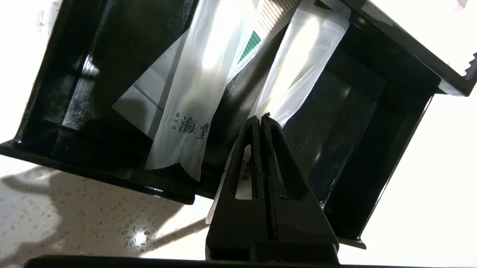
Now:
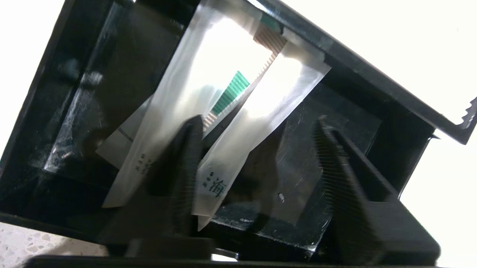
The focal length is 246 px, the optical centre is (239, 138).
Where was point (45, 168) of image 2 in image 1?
[63, 124]
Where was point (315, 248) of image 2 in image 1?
[323, 206]
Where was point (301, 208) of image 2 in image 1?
[309, 167]
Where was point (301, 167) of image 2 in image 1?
[309, 127]
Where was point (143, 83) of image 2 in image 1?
[156, 38]
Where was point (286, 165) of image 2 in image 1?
[296, 124]
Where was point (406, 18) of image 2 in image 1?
out of view
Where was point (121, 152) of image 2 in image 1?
[137, 109]
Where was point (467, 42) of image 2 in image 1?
out of view
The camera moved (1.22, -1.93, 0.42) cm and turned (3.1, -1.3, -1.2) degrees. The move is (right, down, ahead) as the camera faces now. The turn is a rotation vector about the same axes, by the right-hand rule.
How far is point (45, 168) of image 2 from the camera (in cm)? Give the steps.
Same point in image 1: (63, 124)
Lens distortion: small
Without the rotation = (63, 124) rotated by (-3.1, 1.3, 1.2) degrees = (72, 134)
Disparity in y = 134 - 168 = -34 px
Pixels from centre = 134 - 138 = -4 px
Depth = (focal length * move down - pixels from centre * move ahead) / disparity = (246 * (-1.93) - (-4) * 0.42) / (-34) = (-474.78 - (-1.68)) / (-34) = -473.1 / (-34) = 13.9 cm
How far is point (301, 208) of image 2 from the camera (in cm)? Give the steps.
Same point in image 1: (309, 167)
Lens distortion: small
Without the rotation = (309, 167) rotated by (-3.1, 1.3, 1.2) degrees = (315, 182)
Disparity in y = 182 - 208 = -26 px
Pixels from centre = 182 - 138 = 44 px
Depth = (focal length * move down - pixels from centre * move ahead) / disparity = (246 * (-1.93) - 44 * 0.42) / (-26) = (-474.78 - 18.48) / (-26) = -493.26 / (-26) = 19.0 cm
